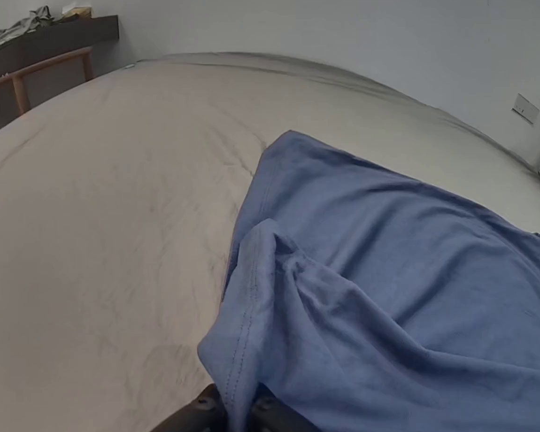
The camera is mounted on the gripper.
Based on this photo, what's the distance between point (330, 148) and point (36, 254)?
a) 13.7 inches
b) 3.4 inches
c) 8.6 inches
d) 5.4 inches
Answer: a)
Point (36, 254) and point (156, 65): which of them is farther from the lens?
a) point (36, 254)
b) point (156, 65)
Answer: b)
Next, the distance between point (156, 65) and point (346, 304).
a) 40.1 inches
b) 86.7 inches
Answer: a)
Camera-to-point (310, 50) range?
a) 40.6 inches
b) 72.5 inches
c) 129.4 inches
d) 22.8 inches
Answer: a)
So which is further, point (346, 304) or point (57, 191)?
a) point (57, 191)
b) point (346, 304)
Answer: a)
